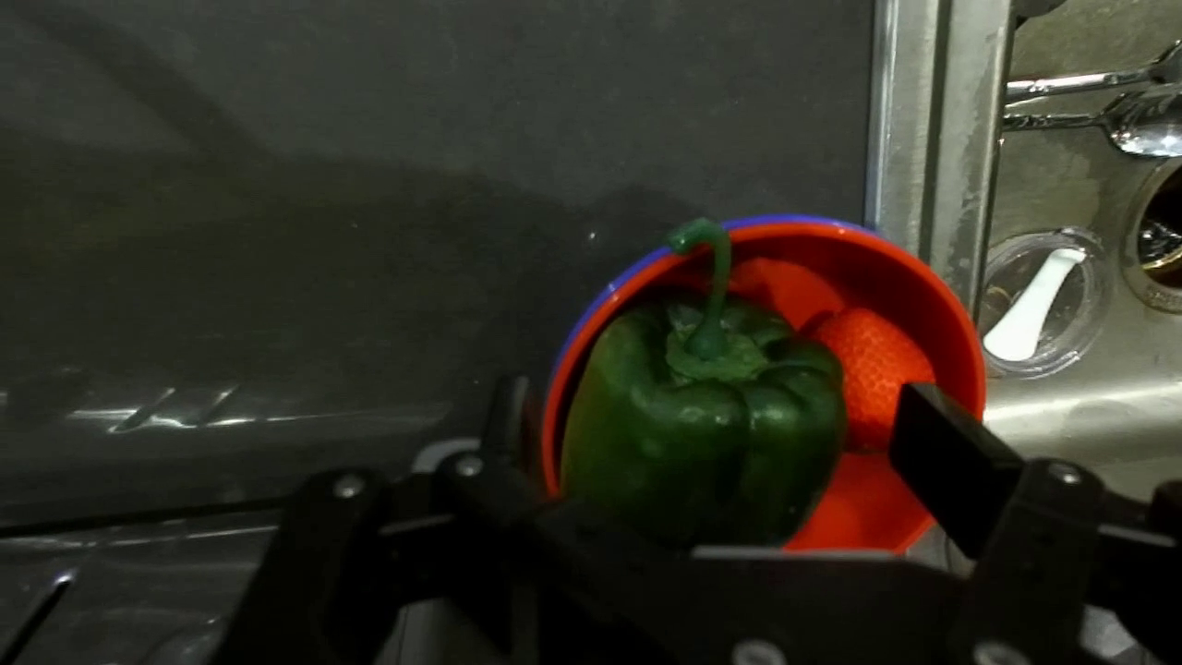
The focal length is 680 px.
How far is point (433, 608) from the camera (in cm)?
19.9
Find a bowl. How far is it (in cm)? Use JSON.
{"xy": [872, 515], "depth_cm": 22.5}
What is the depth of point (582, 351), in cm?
20.0
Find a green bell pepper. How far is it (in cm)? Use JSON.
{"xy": [704, 435], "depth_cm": 16.9}
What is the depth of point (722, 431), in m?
0.17
